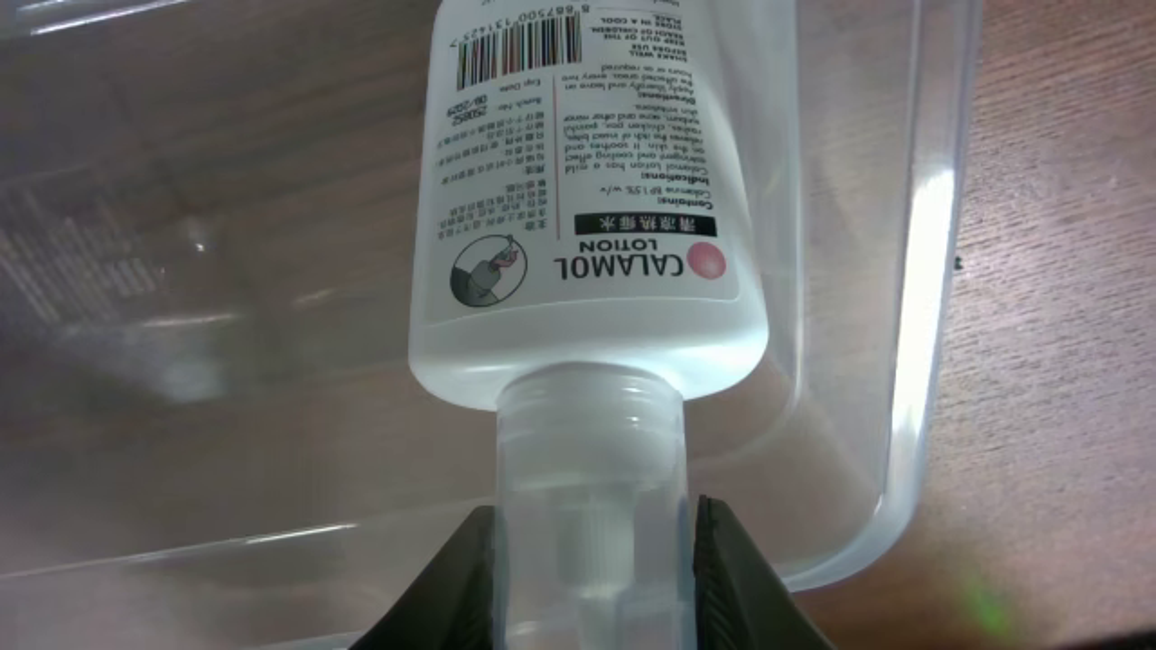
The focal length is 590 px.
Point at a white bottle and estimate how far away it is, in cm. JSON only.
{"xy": [587, 315], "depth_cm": 7.9}
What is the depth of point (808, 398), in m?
0.21
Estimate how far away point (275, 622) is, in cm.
25.4
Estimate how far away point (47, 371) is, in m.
0.19
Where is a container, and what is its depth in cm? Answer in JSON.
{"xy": [242, 475], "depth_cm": 21.6}
